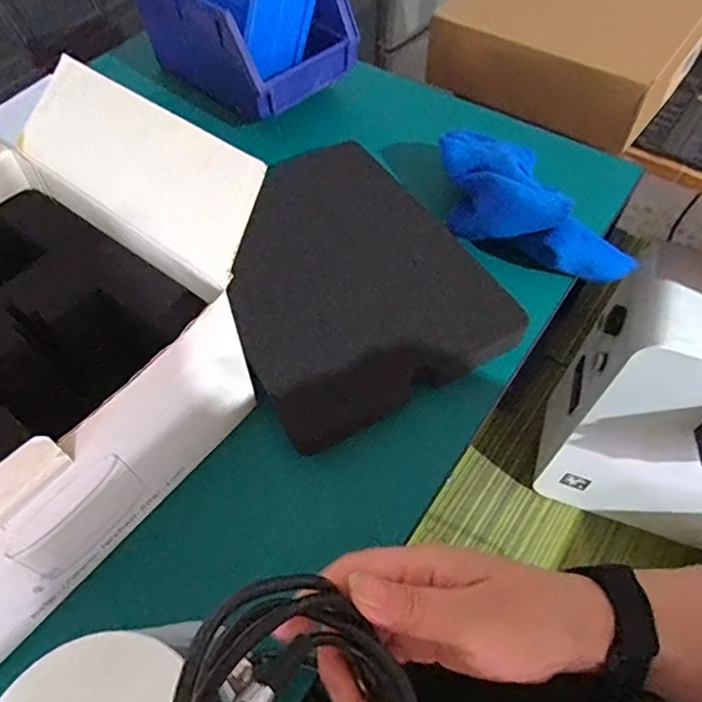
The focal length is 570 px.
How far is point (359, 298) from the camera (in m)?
0.45
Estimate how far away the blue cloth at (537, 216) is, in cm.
49.8
